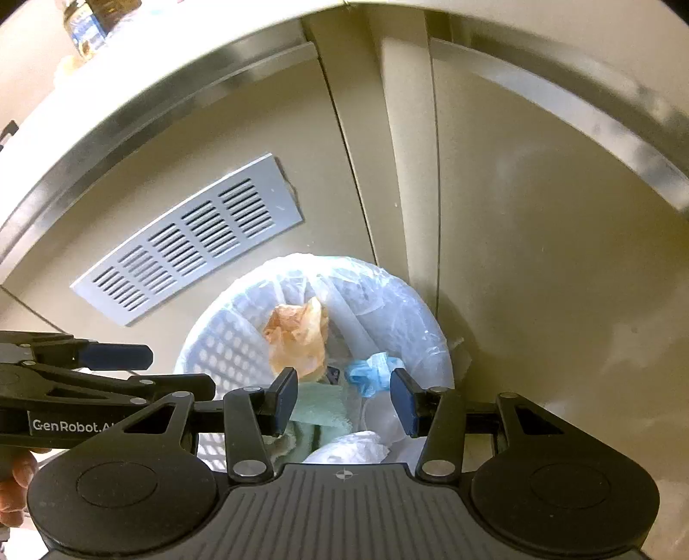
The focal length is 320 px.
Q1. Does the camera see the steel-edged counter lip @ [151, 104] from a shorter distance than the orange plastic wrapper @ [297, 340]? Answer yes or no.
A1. yes

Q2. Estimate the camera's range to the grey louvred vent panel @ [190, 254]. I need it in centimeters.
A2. Depth: 27.0 centimeters.

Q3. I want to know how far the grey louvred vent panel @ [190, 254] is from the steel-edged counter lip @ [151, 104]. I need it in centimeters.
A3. Roughly 14.6 centimeters in a straight line.

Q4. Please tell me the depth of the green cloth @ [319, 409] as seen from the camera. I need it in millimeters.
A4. That's 288 millimeters.

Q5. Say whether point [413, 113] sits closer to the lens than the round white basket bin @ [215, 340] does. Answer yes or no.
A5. yes

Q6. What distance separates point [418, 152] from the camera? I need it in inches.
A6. The depth is 9.3 inches.

